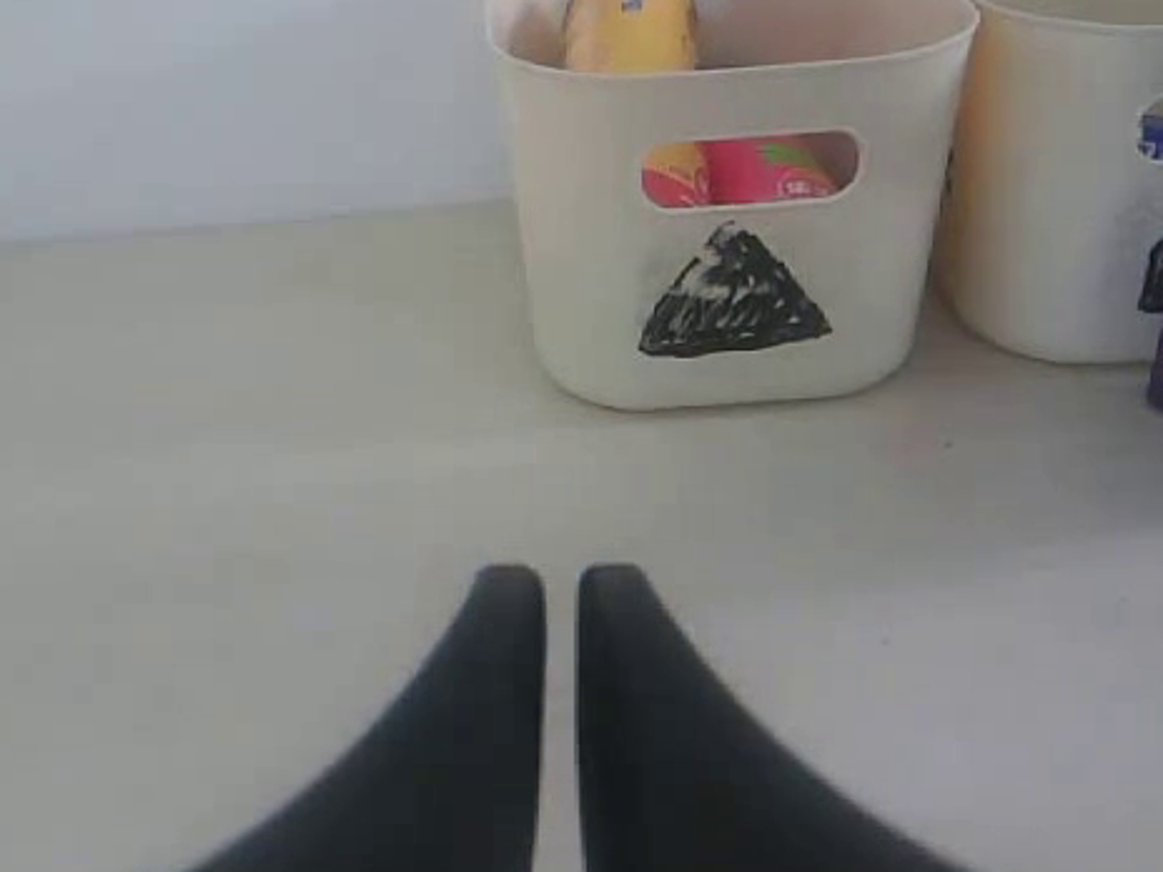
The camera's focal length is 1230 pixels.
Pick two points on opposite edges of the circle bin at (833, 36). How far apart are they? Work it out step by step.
Physical size ~ 15.9 cm
Edges: (513, 173), (948, 142)
Apparent size = sqrt((948 - 513)**2 + (173 - 142)**2) = 436 px
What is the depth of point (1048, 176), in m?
0.469
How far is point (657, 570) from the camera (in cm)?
42.4
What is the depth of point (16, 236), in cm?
69.8
